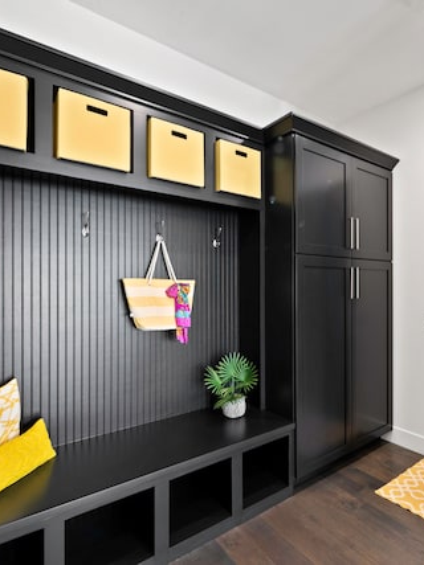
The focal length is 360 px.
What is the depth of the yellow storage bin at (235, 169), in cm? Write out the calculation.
Edges: (238, 143), (238, 195)
Actual size ≈ 31.0 cm
Size in pixels = 195 − 143 = 52 px
Distance = focal length × actual size / size in pixels = 360 × 31.0 / 52 = 214.6 cm
